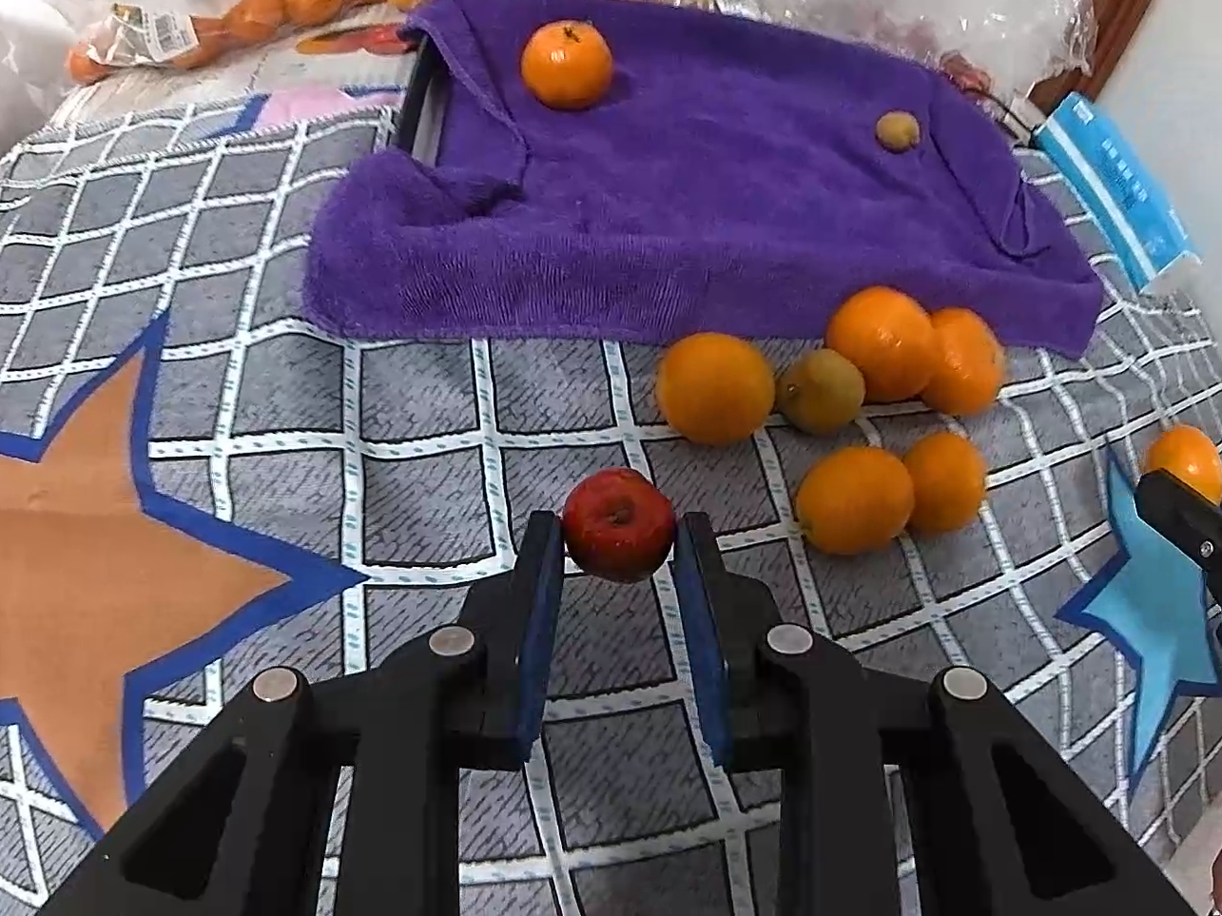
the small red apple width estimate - 2.3 cm
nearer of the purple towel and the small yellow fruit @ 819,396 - the small yellow fruit
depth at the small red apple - 11.3 cm
